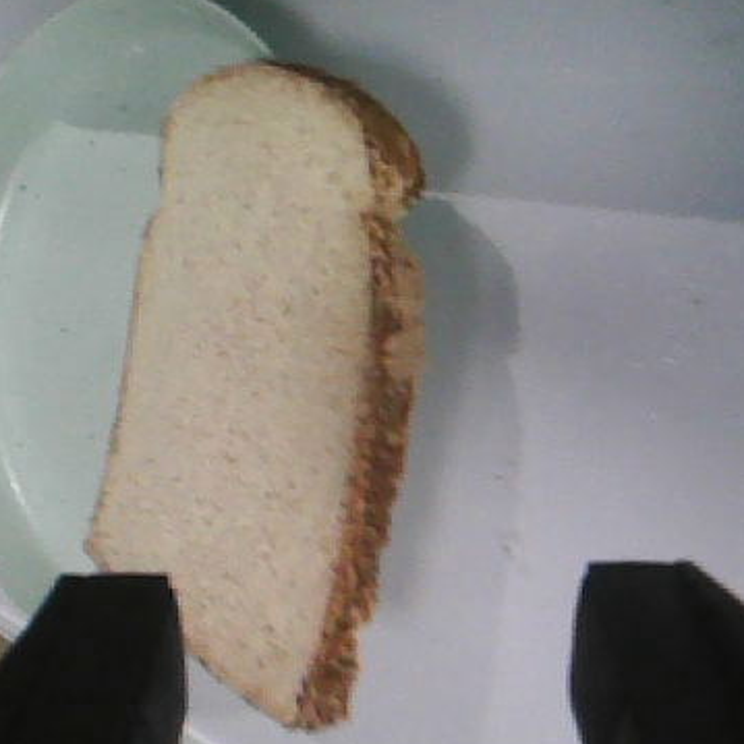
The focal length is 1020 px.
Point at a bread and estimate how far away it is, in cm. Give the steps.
Location: (266, 390)
Edges: (215, 674), (324, 72)
Size in the image = √((324 − 215)² + (674 − 72)²) = 612 px
Physical size ≈ 13.6 cm
Depth = focal length × physical size ÷ size in the image = 1020 × 13.6 ÷ 612 = 22.7 cm
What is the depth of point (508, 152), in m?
0.234
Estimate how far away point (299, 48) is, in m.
0.271
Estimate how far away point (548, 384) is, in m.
0.226
